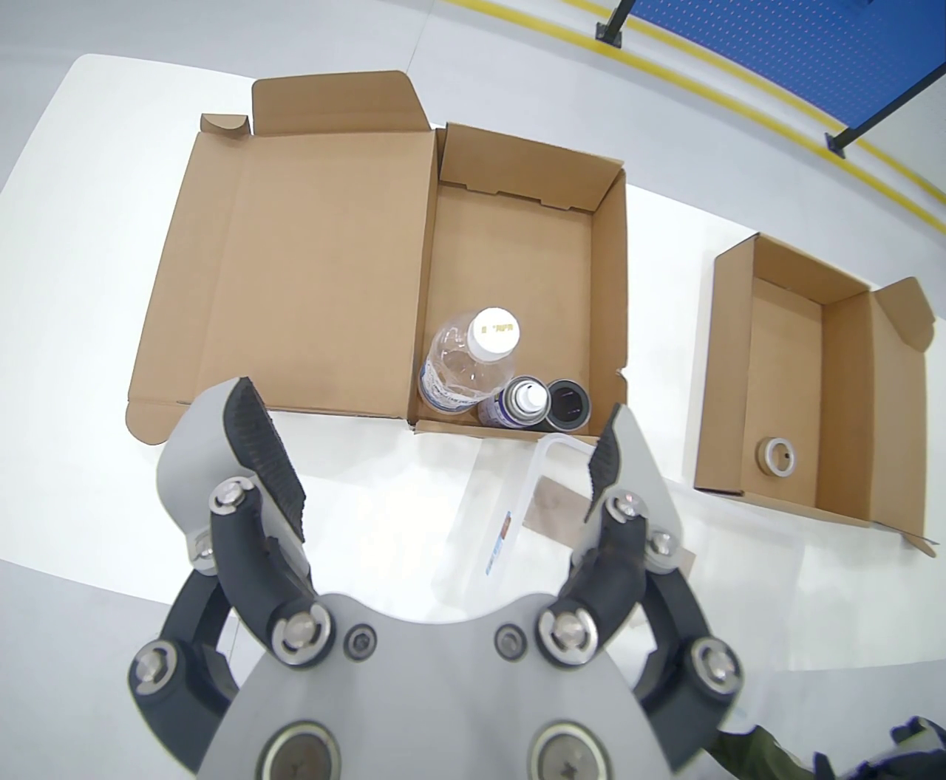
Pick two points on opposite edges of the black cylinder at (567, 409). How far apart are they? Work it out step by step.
Real size ≈ 5.0 cm
Opposite edges: (563, 432), (572, 381)
Apparent size = sqrt((572 - 563)^2 + (432 - 381)^2) = 52 px
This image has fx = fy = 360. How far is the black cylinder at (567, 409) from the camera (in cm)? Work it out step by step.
Depth = focal length * real size / apparent size = 360 * 5.0 / 52 = 34.6 cm
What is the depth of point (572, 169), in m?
0.380
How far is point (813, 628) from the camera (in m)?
0.421
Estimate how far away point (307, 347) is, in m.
0.330
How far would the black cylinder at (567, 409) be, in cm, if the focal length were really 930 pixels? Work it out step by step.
Depth = focal length * real size / apparent size = 930 * 5.0 / 52 = 89.4 cm
